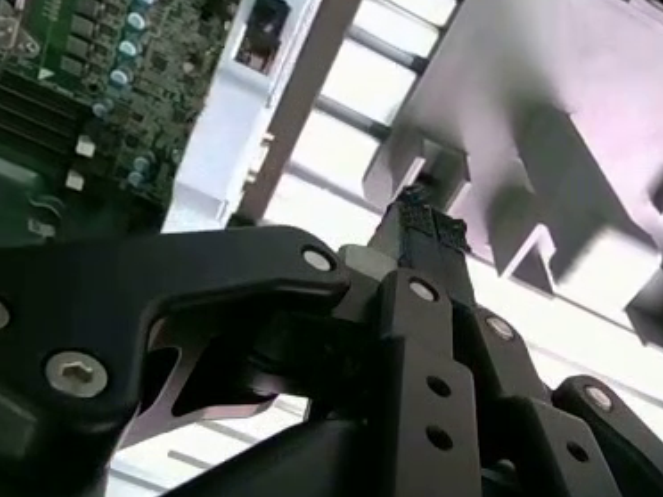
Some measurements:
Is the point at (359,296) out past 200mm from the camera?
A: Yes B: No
B
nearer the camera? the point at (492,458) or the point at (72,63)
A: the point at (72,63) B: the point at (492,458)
B
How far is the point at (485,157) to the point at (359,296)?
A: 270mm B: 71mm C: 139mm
A
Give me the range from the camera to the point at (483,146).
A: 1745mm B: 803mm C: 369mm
C
